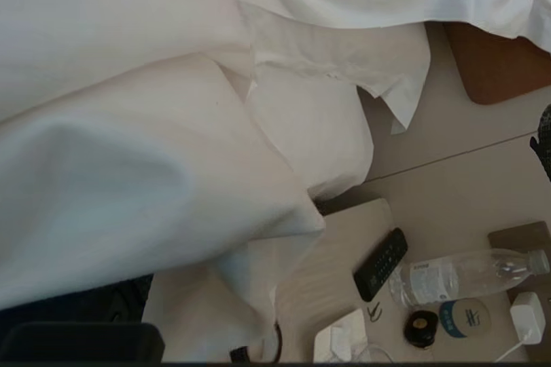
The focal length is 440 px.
Q1. Is the breadth of the bottle smaller than 4.9 cm? (yes/no)
A1. no

Q2. So how far away from us is the bottle in this picture, in cm? Roughly is fine.
A2. 65

Q3. Estimate the physical length of the bottle from the picture. I need it in cm. Roughly is fine.
A3. 25

Q4. Determine the distance from the nightstand to the bottle. I need it in cm. Roughly is fine.
A4. 20

